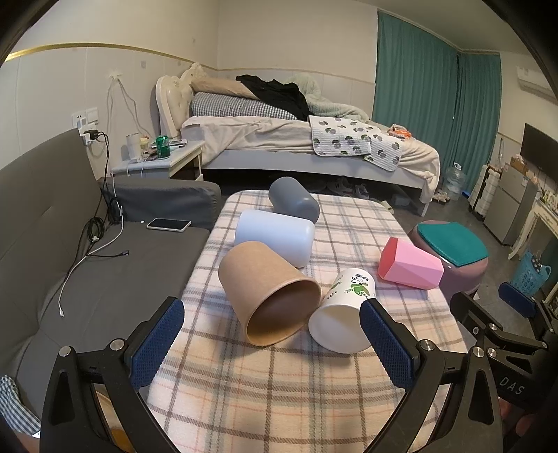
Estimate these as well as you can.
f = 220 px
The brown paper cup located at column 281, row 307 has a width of 7.0 centimeters.
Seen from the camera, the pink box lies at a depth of 25.0 centimeters.
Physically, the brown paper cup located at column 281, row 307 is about 11.5 centimeters in length.
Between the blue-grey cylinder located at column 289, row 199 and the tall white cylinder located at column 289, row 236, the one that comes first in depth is the tall white cylinder.
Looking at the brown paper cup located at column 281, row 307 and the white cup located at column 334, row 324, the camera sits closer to the white cup.
